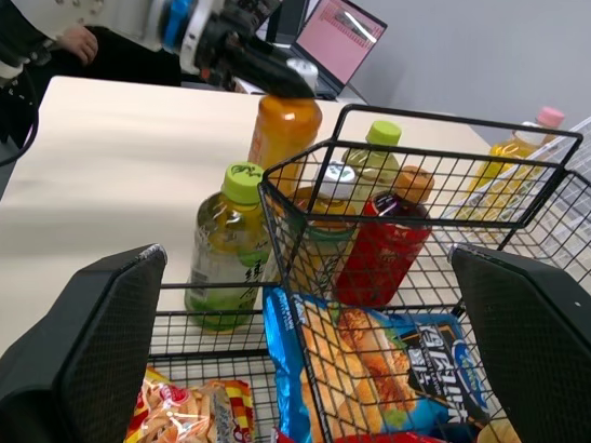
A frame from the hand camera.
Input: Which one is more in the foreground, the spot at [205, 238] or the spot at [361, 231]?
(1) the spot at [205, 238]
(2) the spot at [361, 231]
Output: 1
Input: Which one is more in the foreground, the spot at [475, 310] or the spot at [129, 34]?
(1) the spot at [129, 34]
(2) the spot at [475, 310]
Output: 2
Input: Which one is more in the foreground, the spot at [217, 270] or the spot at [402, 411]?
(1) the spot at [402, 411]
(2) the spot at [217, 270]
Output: 1
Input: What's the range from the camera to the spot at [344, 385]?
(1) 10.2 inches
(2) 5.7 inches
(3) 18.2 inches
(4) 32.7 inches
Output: 1
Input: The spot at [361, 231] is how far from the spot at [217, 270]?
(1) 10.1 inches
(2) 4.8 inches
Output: 2
